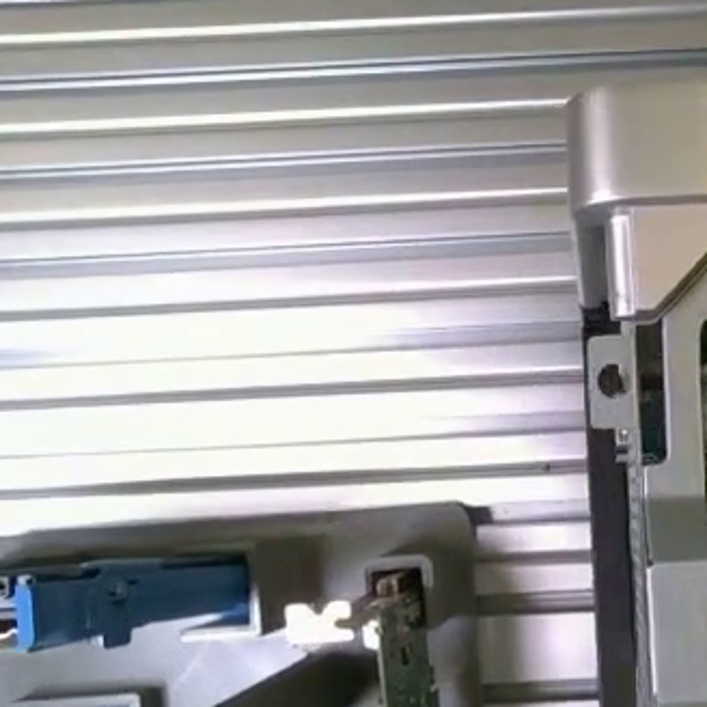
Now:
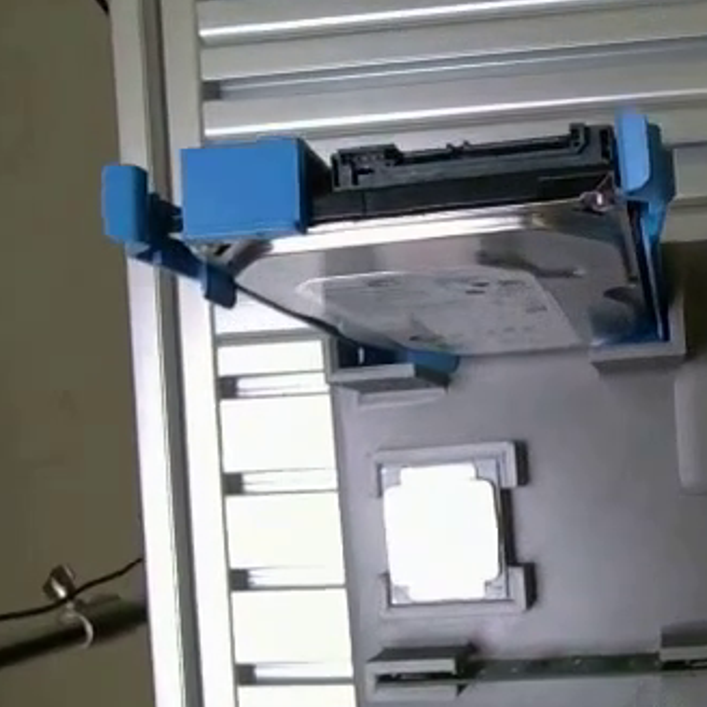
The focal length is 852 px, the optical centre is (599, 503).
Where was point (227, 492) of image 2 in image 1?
out of view
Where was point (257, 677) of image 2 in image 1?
out of view
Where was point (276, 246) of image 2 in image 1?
out of view
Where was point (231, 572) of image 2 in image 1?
out of view
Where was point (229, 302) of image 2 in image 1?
out of view
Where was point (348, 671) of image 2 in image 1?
out of view
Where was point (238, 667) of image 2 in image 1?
out of view
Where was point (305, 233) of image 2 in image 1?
out of view
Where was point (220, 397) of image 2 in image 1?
out of view
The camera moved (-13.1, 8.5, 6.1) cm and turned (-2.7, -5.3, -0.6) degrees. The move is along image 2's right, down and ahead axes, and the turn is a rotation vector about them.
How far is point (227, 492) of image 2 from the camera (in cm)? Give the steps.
Match in image 1: out of view, so can't triangulate
Depth ~ 35.1 cm
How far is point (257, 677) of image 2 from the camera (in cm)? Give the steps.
Match in image 1: out of view, so can't triangulate
Depth ~ 35.5 cm
